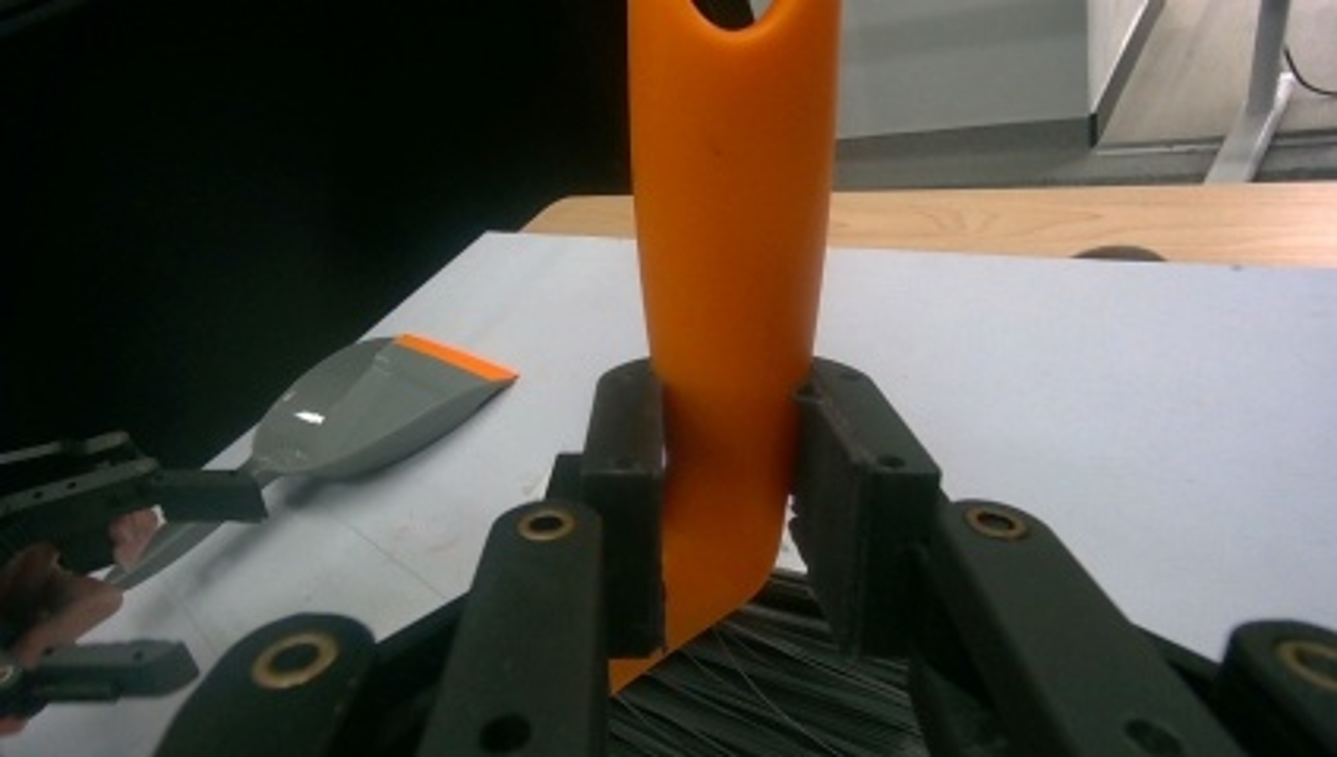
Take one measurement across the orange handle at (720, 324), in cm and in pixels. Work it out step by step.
Real size ≈ 2.3 cm
Opposite edges: (648, 324), (815, 324)
Apparent size = 815 - 648 = 167 px
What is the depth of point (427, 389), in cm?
50.5
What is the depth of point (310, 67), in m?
0.874
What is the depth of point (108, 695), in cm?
21.5
